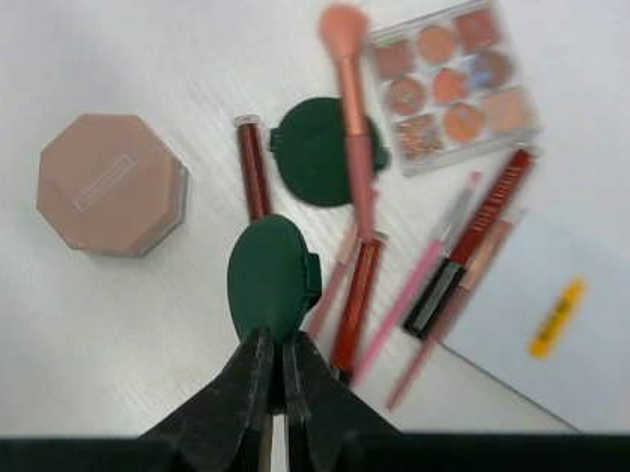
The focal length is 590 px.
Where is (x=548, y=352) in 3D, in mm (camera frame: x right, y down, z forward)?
(104, 52, 269)

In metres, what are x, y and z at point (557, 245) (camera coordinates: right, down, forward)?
(0.109, 0.005, 0.274)

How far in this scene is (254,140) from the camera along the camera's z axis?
0.284 meters

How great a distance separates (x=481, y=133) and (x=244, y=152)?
11.3cm

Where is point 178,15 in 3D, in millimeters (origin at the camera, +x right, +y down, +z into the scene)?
(-69, -111, 298)

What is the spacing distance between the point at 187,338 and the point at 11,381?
9.2 centimetres

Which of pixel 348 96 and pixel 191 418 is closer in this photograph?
pixel 191 418

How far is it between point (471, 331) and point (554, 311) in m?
0.038

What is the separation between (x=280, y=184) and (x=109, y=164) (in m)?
0.080

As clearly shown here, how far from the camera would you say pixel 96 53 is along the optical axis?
0.975ft

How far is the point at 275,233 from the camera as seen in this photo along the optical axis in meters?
0.157

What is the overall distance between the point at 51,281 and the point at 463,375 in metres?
0.205

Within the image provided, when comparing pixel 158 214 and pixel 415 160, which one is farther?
pixel 415 160

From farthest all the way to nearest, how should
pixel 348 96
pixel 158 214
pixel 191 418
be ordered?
1. pixel 348 96
2. pixel 158 214
3. pixel 191 418

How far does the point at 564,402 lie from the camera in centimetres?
26.7

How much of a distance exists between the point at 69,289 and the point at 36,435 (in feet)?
0.242

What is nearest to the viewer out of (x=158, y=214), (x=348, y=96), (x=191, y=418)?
(x=191, y=418)

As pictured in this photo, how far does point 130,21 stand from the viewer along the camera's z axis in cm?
29.8

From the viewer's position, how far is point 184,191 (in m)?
0.286

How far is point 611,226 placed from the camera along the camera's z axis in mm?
283

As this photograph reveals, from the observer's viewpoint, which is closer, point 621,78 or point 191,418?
point 191,418

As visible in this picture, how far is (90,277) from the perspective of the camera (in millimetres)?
286

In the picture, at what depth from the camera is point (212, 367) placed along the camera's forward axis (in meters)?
0.281
